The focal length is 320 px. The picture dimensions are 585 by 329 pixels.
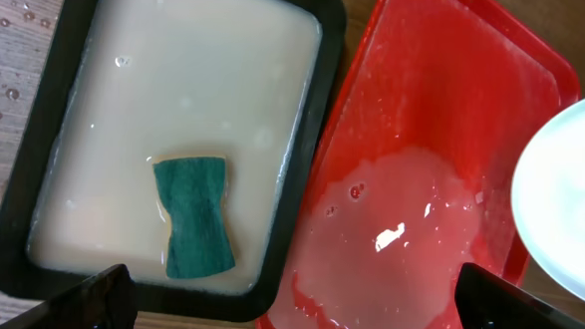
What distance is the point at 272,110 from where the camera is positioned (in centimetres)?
28.1

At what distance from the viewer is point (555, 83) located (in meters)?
0.397

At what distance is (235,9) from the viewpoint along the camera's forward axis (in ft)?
0.882

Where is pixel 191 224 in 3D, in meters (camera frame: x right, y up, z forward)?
(-0.079, -0.047, 0.254)

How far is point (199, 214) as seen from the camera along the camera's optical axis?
256 mm

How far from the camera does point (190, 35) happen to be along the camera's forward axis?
25.9cm

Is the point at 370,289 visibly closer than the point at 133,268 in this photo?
No

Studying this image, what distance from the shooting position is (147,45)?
249mm

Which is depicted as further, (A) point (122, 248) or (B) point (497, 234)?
(B) point (497, 234)

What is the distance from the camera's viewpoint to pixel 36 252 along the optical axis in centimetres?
22.9

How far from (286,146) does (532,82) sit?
0.322 m

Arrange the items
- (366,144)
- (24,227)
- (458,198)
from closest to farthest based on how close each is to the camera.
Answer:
(24,227) → (366,144) → (458,198)

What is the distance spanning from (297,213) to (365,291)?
119 millimetres

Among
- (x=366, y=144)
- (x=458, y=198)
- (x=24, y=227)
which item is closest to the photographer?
(x=24, y=227)

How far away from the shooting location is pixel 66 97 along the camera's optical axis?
9.11 inches

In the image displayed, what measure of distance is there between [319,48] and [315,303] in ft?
0.766

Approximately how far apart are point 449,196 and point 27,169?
0.374 m

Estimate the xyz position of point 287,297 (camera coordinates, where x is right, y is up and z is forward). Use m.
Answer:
(-0.004, -0.120, 0.291)

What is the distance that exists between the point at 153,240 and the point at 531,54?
455mm

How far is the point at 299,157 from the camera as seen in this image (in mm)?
278

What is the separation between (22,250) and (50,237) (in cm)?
1.7

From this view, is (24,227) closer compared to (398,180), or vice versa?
(24,227)

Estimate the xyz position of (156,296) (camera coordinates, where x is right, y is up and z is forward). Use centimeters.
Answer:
(-10.5, -10.2, 24.9)
